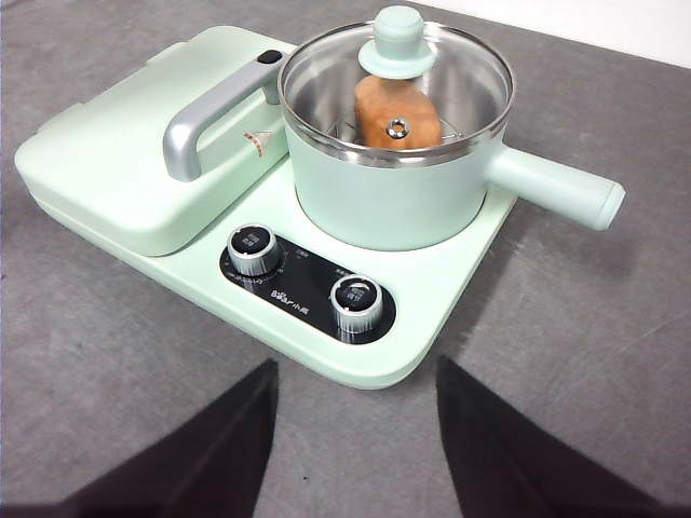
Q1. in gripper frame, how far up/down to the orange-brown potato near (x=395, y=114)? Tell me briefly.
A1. Move the gripper 4.4 centimetres up.

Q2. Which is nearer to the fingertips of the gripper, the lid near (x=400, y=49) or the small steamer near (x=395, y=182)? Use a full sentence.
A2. In the comparison of the lid near (x=400, y=49) and the small steamer near (x=395, y=182), the gripper's nearest is the small steamer.

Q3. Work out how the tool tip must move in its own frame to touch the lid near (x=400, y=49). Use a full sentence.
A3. Shift 2.8 centimetres to the right, 8.3 centimetres up and 22.1 centimetres forward.

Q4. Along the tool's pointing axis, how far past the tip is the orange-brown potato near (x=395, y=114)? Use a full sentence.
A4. The along-axis distance from the fingertips to the orange-brown potato near (x=395, y=114) works out to 22.9 centimetres.

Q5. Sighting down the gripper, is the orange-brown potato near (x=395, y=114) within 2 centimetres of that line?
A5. no

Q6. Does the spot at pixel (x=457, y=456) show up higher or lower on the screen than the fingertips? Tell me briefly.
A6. In the photo, the spot at pixel (x=457, y=456) appears lower than the fingertips.

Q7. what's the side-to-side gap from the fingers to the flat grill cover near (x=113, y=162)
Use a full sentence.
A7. With respect to the gripper tips, the lateral displacement of the flat grill cover near (x=113, y=162) is 18.1 centimetres to the left.

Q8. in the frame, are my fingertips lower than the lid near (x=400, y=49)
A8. Yes.

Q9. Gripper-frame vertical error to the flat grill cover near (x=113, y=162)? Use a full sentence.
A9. In the gripper frame, the flat grill cover near (x=113, y=162)'s up/down displacement from the approach line is 0.5 centimetres up.

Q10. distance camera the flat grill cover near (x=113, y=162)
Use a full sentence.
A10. The camera sees the flat grill cover near (x=113, y=162) at a depth of 36.9 centimetres.

